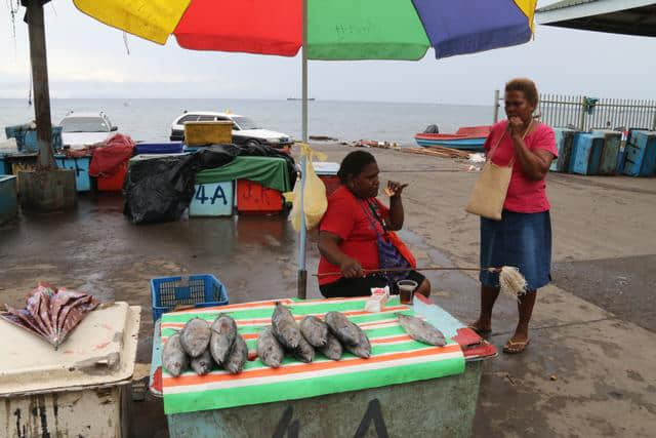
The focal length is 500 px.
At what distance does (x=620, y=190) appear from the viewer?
11656mm

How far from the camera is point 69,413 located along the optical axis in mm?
2139

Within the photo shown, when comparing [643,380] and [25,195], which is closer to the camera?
[643,380]

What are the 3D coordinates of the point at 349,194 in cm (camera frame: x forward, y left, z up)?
(335, -14, 16)

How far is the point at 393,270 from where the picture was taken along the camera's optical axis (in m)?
3.11

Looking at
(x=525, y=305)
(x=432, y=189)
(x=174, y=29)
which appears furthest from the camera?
(x=432, y=189)

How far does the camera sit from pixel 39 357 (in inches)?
86.0

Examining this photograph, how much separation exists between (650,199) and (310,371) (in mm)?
10831

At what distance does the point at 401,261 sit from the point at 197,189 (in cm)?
525

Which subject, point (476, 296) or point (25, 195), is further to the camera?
point (25, 195)

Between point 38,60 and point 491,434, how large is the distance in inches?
330

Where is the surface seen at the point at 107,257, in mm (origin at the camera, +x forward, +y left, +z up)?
(6023, 2657, -469)

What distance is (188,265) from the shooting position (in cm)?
584

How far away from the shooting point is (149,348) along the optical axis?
386 centimetres

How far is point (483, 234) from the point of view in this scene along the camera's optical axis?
3.97 meters

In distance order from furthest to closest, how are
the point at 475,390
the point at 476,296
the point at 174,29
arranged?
the point at 476,296
the point at 174,29
the point at 475,390

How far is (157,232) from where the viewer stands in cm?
720

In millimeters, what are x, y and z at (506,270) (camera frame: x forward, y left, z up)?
(3049, -1089, -312)

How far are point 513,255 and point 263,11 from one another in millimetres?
2495

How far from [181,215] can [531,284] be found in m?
5.93

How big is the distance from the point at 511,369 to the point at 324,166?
5.34 meters

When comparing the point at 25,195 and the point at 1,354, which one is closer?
the point at 1,354

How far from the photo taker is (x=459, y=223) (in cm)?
831
